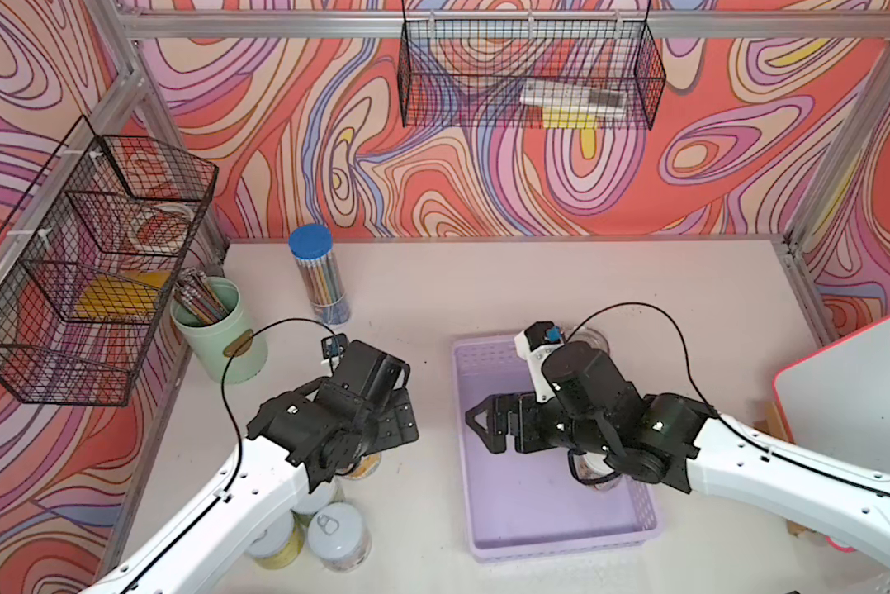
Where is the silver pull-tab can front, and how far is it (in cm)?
(338, 535), 81.0 cm
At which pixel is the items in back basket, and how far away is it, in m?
(565, 104), 0.922 m
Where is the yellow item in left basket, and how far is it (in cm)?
(125, 296), 72.7 cm
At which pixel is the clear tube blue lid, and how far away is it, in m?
(311, 247), 0.929 m
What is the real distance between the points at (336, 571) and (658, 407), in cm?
51.7
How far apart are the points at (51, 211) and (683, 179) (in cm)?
101.3
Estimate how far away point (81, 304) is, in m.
0.744
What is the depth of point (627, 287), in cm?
116.7
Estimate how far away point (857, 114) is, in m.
1.035
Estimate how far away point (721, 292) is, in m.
1.156
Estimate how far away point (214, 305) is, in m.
0.949
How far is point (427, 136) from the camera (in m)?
1.089
